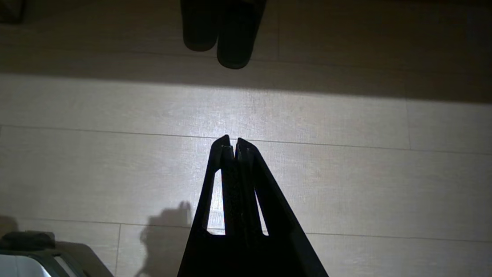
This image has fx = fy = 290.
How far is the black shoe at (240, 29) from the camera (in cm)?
67.7
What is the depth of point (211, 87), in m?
0.660
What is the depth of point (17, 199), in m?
0.603
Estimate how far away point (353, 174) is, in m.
0.633
